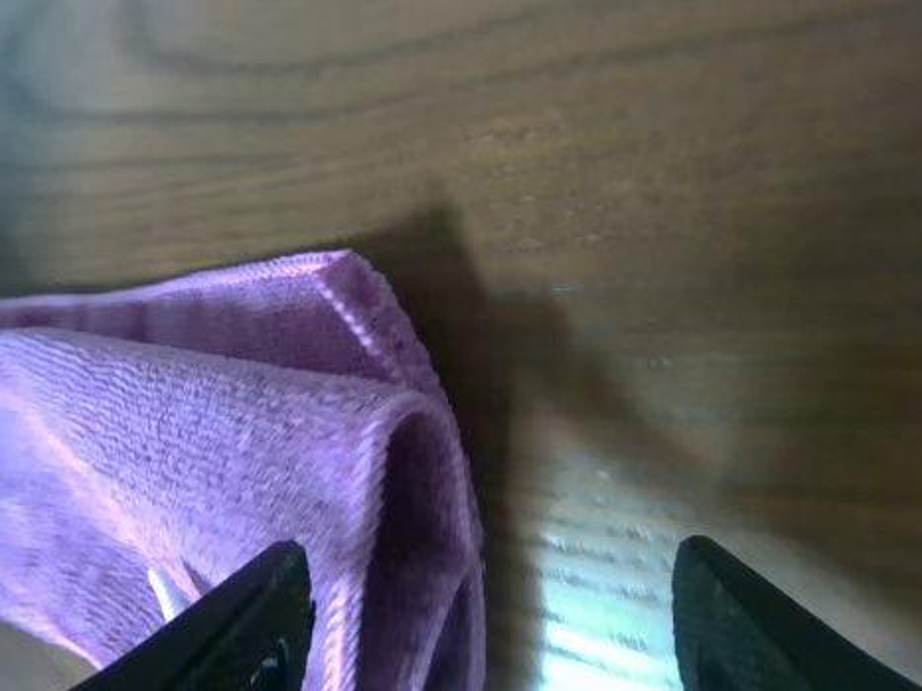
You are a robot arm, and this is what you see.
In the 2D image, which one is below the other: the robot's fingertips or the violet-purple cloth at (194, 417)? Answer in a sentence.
In the 2D image, the robot's fingertips are below the violet-purple cloth at (194, 417).
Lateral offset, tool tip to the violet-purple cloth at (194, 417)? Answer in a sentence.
I'd say 0.063 m to the left.
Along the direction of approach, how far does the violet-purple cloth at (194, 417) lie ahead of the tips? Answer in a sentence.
It's 0.048 m.
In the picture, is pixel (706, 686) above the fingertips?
No.
